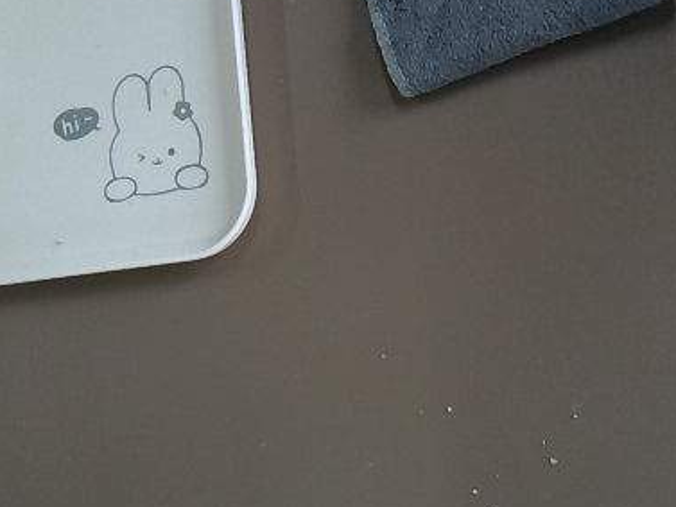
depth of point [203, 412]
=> The z-distance from the camera to point [203, 412] is 40.5 cm.
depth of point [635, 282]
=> The z-distance from the camera to point [635, 282] is 32.9 cm.
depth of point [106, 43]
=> The z-distance from the camera to point [106, 43] is 43.6 cm.
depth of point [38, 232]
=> The z-distance from the camera to point [38, 232] is 44.7 cm.
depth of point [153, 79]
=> The z-distance from the camera to point [153, 79] is 42.4 cm.
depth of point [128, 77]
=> The z-distance from the camera to point [128, 77] is 43.0 cm.
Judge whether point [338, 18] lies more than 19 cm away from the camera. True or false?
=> true
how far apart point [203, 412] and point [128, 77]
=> Point [203, 412] and point [128, 77] are 17.2 cm apart.
